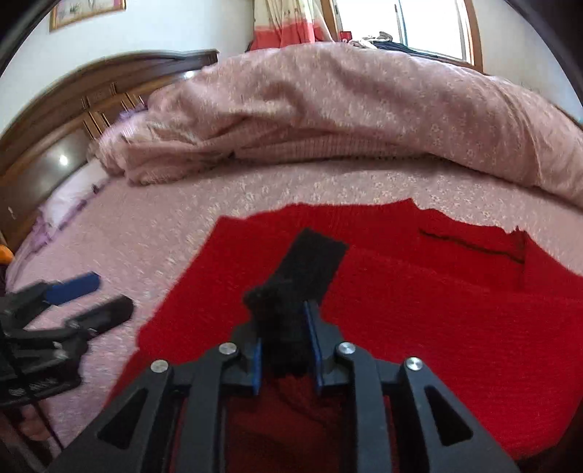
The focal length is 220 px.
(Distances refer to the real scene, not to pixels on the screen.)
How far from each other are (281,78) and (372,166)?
0.166 m

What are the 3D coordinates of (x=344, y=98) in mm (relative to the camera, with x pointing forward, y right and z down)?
(214, 75, -180)

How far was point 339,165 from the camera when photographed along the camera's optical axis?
27.4 cm

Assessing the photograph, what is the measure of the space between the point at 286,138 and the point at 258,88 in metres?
0.085

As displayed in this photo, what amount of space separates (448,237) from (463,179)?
138mm

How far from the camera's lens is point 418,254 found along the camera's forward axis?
0.154 m

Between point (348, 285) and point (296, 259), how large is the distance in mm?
43

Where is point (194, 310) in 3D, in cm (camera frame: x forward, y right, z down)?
(14.9, -6.3, 4.5)

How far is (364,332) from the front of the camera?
120mm

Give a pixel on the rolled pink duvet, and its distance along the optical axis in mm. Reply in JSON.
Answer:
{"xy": [346, 108], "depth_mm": 217}

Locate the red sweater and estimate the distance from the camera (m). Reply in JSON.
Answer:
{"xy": [418, 309], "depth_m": 0.118}

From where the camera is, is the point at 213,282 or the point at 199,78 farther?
the point at 199,78

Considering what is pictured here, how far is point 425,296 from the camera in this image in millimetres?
122

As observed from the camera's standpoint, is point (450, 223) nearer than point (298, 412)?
No

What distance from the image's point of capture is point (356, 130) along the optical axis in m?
0.225

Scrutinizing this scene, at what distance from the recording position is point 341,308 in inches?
5.27

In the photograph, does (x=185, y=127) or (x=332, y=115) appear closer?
(x=332, y=115)

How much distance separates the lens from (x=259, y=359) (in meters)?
0.082

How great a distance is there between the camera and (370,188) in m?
0.228
